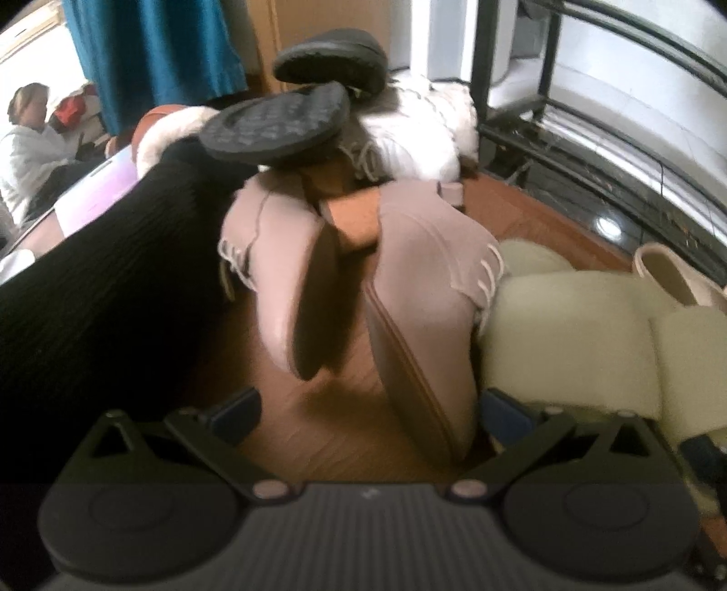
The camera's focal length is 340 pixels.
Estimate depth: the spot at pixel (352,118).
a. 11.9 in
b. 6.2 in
a.
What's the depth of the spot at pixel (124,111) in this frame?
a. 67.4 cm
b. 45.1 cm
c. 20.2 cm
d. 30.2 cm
b.
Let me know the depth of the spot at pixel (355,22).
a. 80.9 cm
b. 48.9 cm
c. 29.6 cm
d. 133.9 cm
b.
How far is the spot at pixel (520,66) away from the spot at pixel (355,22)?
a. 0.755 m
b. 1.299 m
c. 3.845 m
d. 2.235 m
a.
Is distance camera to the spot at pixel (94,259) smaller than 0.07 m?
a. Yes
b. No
b.
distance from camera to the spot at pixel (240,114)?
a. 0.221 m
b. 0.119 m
a.
